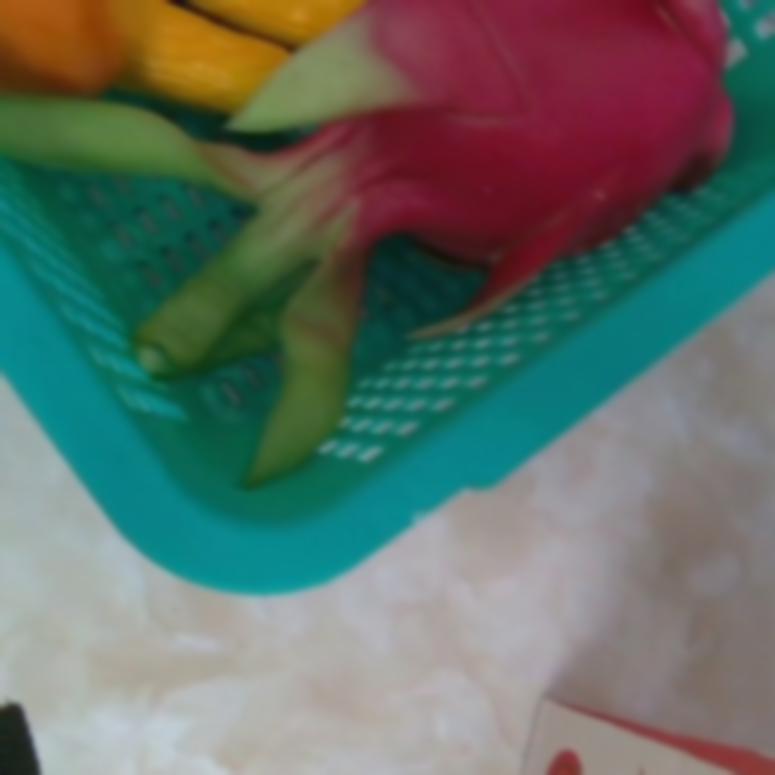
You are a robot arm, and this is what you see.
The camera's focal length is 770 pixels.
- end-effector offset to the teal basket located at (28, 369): Left by 6.8 cm, up by 2.9 cm, forward by 6.0 cm
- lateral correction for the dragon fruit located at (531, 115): Right by 3.0 cm
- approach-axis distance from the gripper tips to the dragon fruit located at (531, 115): 13.6 cm
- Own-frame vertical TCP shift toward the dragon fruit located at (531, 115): Up
